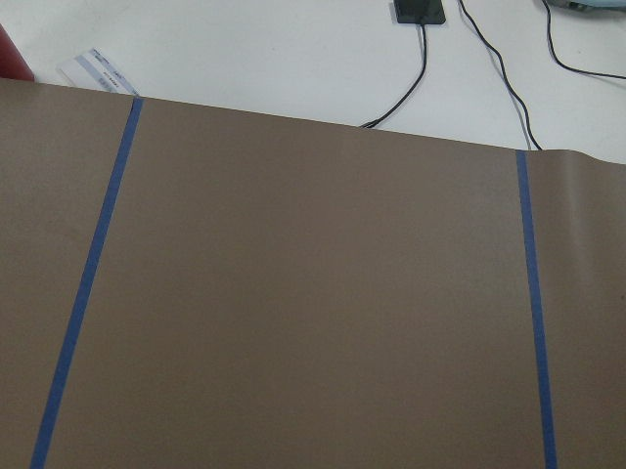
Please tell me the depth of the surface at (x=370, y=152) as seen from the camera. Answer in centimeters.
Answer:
46.3 centimeters
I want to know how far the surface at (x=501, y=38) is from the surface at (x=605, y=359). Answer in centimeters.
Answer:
50.3 centimeters
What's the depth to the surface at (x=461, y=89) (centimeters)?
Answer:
64.7 centimeters
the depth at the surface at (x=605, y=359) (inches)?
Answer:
16.2 inches
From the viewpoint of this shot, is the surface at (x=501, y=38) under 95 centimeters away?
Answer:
yes
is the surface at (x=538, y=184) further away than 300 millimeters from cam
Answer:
yes
